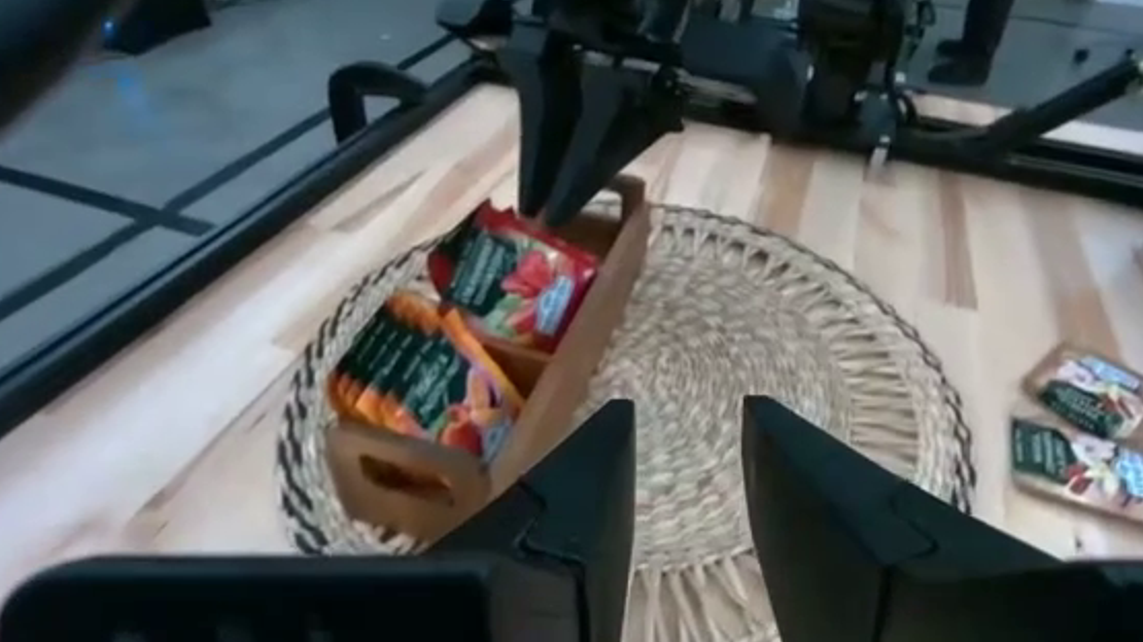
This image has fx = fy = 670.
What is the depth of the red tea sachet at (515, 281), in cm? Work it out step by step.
True span ≈ 7.5 cm
Edges: (443, 241), (573, 313)
Span in the image = √((573 - 443)² + (313 - 241)²) = 149 px
Depth = focal length · true span / span in the image = 670 · 7.5 / 149 = 33.7 cm
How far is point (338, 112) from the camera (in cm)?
62.2
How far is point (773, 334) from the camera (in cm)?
41.9
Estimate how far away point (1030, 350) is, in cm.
42.9
